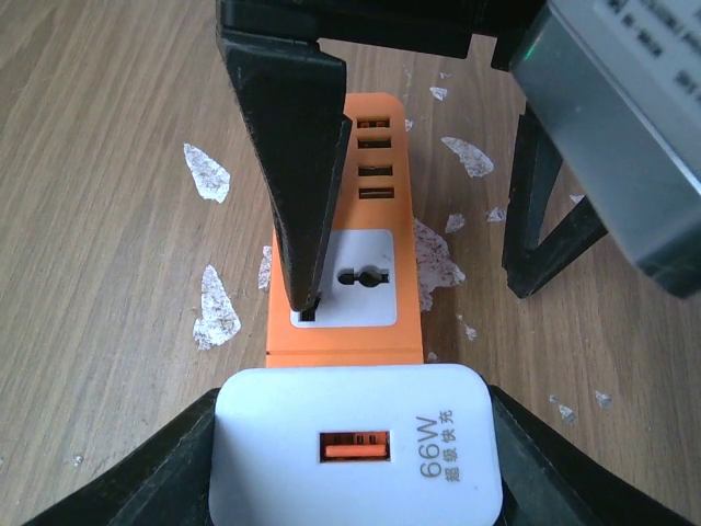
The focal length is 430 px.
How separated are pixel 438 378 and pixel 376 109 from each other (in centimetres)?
12.0

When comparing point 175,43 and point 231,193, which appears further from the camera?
point 175,43

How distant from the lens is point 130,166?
0.642ft

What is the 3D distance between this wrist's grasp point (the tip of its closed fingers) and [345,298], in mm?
48

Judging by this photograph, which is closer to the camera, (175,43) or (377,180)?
(377,180)

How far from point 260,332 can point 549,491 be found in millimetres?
123

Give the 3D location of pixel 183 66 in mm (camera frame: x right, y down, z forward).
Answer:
(-87, -102, 219)

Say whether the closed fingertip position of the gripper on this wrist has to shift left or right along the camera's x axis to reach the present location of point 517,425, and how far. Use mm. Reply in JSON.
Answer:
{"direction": "right", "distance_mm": 27}

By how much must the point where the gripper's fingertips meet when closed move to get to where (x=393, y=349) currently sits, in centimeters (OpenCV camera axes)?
(1.2, -0.7, 3.6)

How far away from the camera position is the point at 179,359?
162 millimetres

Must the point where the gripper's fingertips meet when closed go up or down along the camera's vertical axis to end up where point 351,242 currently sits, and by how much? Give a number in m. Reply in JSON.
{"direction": "up", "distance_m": 0.040}

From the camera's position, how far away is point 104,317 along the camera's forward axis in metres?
0.168

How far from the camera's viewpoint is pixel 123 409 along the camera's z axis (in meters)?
0.155

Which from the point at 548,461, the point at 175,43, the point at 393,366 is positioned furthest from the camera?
the point at 175,43

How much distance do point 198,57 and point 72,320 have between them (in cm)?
14.4

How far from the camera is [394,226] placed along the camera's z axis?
14.8 centimetres

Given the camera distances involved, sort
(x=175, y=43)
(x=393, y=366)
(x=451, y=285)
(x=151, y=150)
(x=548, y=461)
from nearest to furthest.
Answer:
1. (x=548, y=461)
2. (x=393, y=366)
3. (x=451, y=285)
4. (x=151, y=150)
5. (x=175, y=43)

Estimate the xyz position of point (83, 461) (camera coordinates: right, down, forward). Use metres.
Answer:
(-0.094, 0.069, 0.149)

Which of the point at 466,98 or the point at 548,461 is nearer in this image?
the point at 548,461

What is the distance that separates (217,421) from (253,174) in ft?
0.447

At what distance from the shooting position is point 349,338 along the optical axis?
133 mm

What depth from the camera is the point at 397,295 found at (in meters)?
0.138

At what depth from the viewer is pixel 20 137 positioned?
0.203 metres

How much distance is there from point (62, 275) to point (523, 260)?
18.3 cm

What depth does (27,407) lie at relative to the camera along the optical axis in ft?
0.510

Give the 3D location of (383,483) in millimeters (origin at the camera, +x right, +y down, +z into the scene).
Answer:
(5, 38, 73)

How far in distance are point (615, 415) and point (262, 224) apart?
0.507 ft
